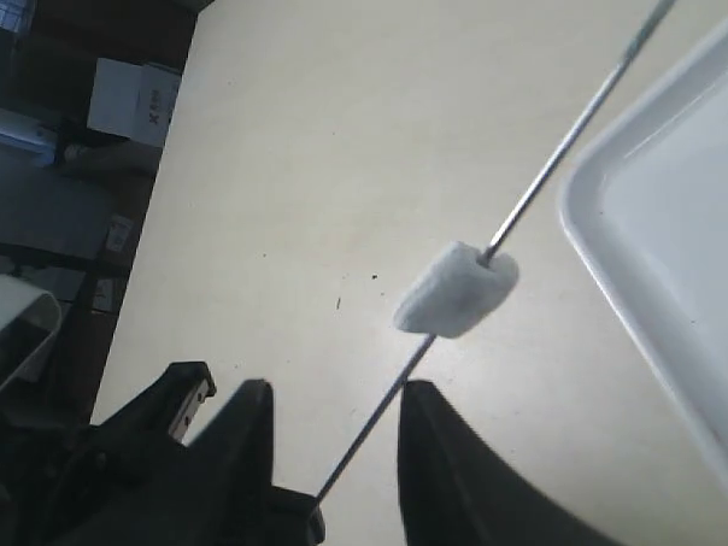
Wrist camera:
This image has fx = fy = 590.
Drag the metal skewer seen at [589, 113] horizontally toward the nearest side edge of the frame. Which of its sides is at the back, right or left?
left
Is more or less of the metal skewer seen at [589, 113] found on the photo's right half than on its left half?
more
